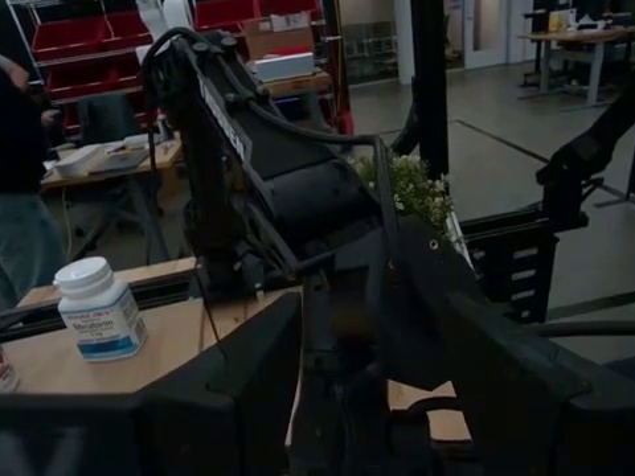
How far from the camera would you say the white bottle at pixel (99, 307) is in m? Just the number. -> 0.35
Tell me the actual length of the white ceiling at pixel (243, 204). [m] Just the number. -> White ceiling not visible
